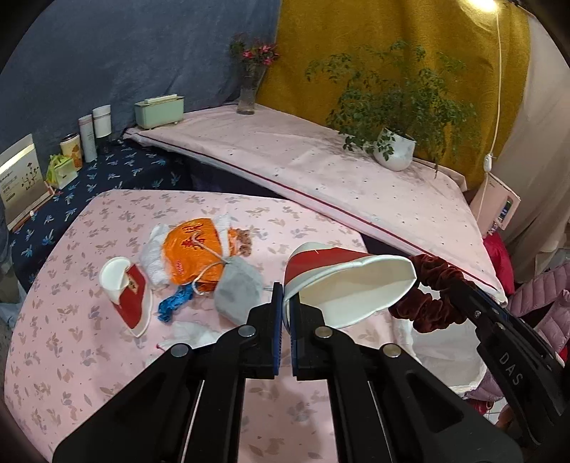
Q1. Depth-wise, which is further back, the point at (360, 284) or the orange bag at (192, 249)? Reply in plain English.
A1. The orange bag at (192, 249), it's more distant.

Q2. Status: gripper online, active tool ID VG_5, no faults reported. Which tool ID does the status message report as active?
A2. VG_5

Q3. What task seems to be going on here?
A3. A black gripper seems to be picking up or moving items from a cluttered surface.

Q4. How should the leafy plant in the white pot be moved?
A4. Keep it upright, holding the pot

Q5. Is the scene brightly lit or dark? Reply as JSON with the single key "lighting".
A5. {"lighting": "bright"}

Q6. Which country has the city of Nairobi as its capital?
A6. Nairobi is the capital of Kenya.

